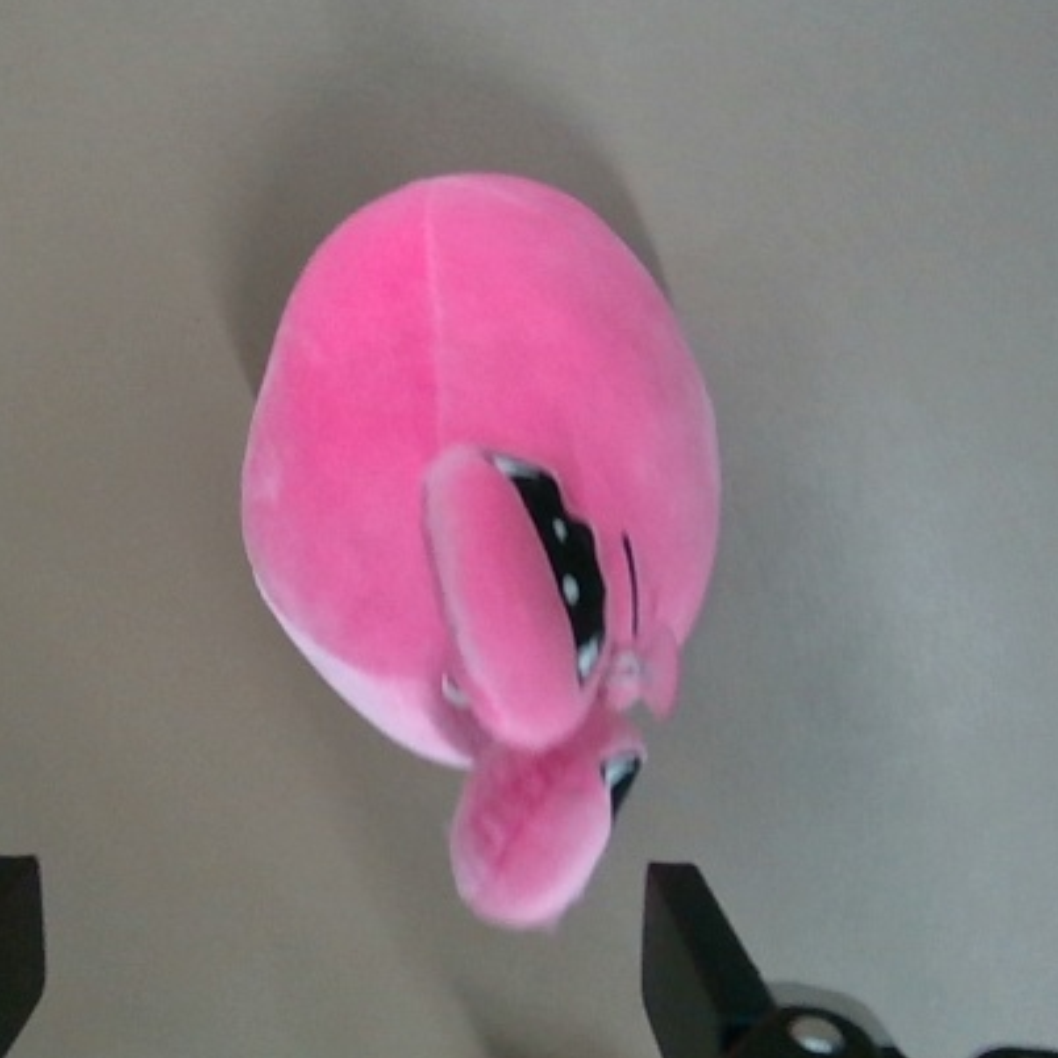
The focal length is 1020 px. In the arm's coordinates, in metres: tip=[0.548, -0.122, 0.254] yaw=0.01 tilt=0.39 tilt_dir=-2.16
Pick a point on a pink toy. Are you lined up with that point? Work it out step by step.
Pink toy: at (467, 464)
Spot straight below the gripper: (451, 647)
Offset right in the image ≈ 0.008 m
Offset up in the image ≈ 0.055 m
Image right, in the arm's axes = (cos(yaw), sin(yaw)) = (cos(0.01), sin(0.01)) = (1.000, 0.010)
Image up, in the arm's axes = (-sin(yaw), cos(yaw)) = (-0.010, 1.000)
Move = offset right * image right + offset up * image up = 0.008 * (1.000, 0.010) + 0.055 * (-0.010, 1.000) = (0.007, 0.055) m
Goal = tip + move = (0.548, -0.122) + (0.007, 0.055) = (0.555, -0.067) m
Length of the move = sqrt(0.007^2 + 0.055^2) = 0.055 m
Lined up (within 0.02 m)? 0.055 >= 0.02, so no
